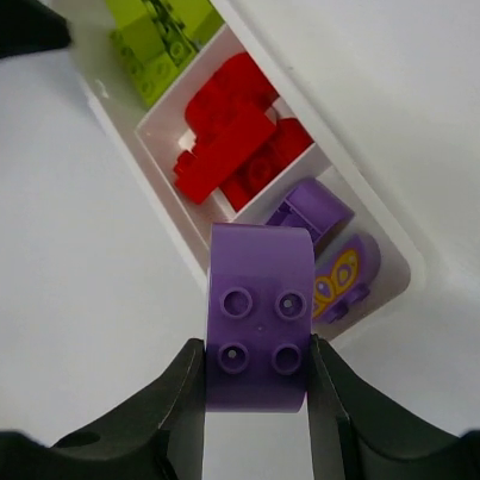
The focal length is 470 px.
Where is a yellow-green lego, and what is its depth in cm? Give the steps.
Position in the image: (135, 14)
Edges: (118, 29), (155, 11)
Apparent size = √((155 - 118)² + (29 - 11)²) = 41 px
Physical size ≈ 2.8 cm
Depth = focal length × physical size / apparent size = 470 × 2.8 / 41 = 32.1 cm
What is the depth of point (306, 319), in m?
0.140
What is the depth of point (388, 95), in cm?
25.5
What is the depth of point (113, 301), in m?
0.353
